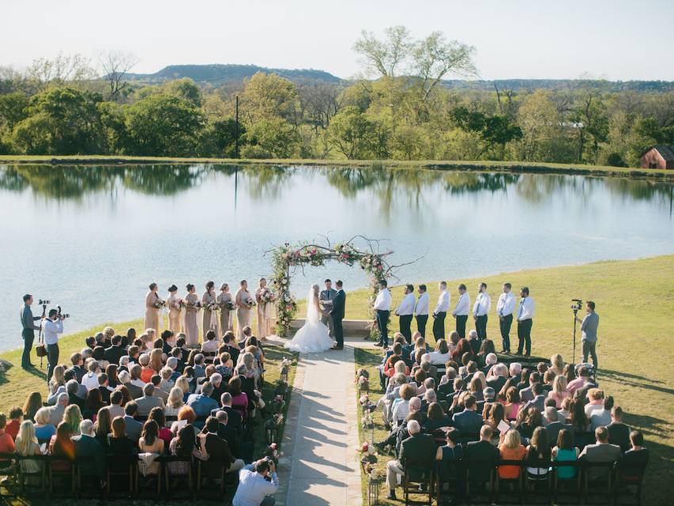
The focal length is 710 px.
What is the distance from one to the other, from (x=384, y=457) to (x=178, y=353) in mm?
4208

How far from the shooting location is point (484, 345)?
42.5 ft

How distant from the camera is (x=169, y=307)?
17005mm

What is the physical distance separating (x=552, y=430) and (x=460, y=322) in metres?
7.42

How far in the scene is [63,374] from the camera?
11018 mm

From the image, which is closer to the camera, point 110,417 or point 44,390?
point 110,417

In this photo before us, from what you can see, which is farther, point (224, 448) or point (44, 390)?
point (44, 390)

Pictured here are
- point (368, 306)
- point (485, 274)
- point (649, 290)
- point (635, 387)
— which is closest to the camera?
point (635, 387)

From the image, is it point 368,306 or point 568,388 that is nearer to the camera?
point 568,388

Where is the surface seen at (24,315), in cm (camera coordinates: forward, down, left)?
(1509, 133, 670)

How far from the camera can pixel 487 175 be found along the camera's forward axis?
2974 inches

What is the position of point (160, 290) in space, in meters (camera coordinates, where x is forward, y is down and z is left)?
(26.04, 1.38, 6.52)

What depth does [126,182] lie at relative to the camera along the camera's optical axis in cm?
6249

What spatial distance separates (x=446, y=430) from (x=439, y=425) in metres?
0.11

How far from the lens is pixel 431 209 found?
51.3 metres

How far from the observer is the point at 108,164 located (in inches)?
2970

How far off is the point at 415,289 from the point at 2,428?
18861mm

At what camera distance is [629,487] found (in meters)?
9.61

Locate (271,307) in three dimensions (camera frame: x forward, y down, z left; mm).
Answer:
(18030, 1399, 1671)

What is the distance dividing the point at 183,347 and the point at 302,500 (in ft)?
16.3

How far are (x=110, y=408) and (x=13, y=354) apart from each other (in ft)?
29.8

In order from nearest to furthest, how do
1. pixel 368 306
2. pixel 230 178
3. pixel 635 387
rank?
pixel 635 387 < pixel 368 306 < pixel 230 178

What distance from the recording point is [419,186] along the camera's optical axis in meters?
63.6
